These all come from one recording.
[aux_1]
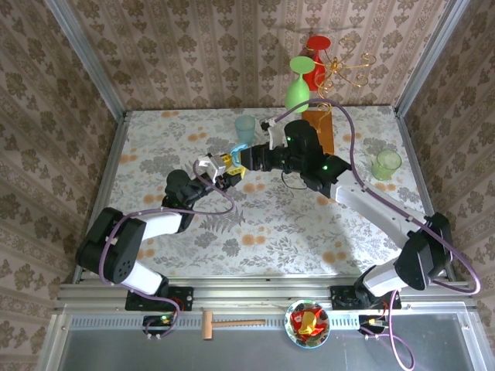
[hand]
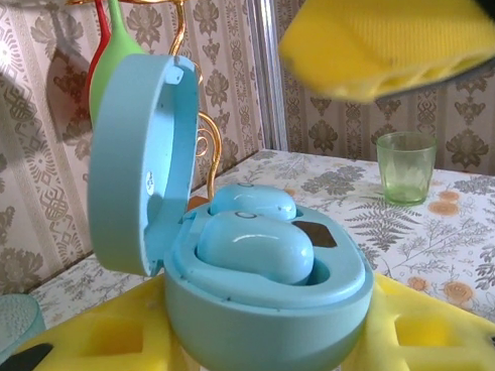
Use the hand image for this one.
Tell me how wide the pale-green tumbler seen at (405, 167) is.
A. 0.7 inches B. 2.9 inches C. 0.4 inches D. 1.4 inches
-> B
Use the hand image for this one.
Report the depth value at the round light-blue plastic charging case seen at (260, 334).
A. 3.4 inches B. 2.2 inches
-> B
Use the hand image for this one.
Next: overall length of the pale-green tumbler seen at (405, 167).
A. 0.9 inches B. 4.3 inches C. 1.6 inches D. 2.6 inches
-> B
